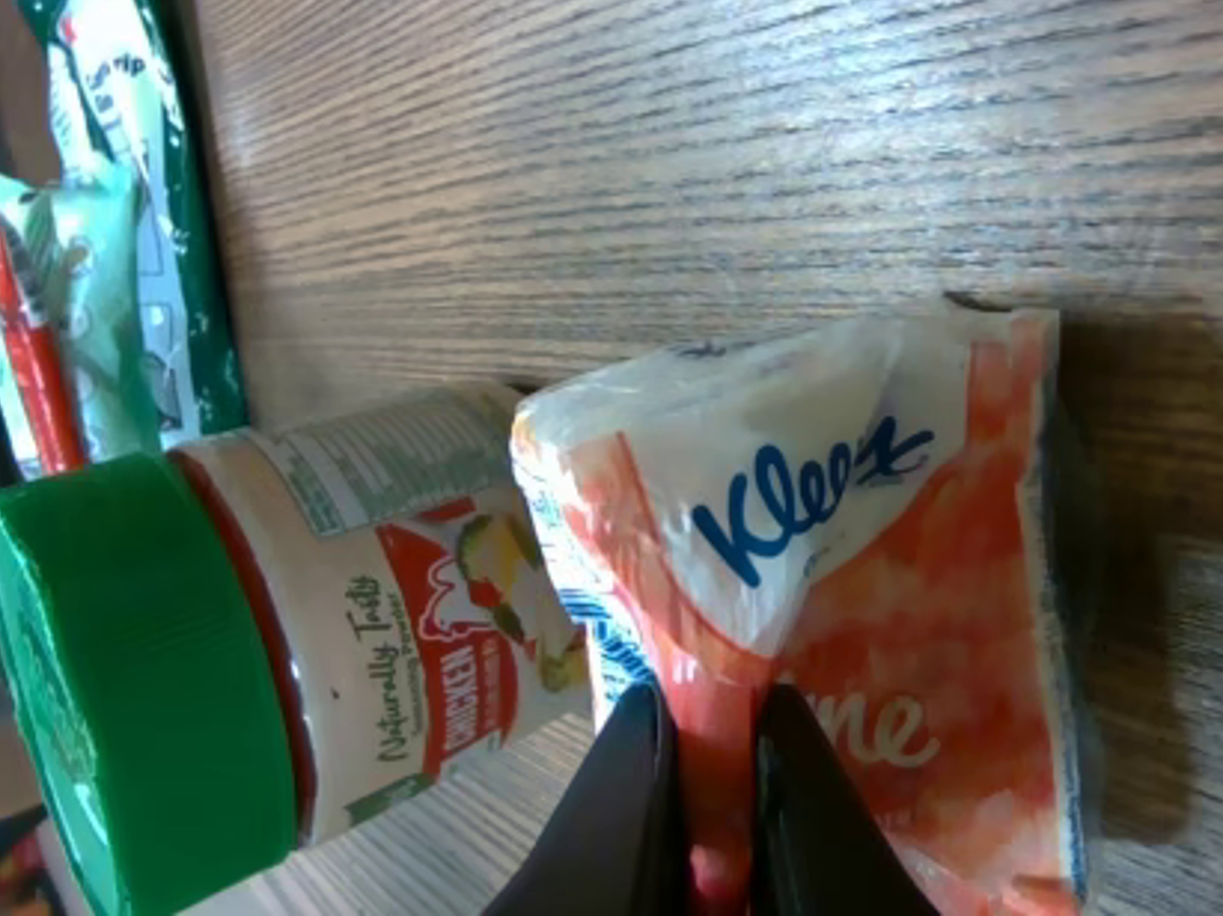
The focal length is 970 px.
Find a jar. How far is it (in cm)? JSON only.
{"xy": [287, 631], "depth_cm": 12.9}
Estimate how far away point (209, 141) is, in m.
0.277
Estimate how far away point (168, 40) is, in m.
0.269
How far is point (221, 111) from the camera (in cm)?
26.8
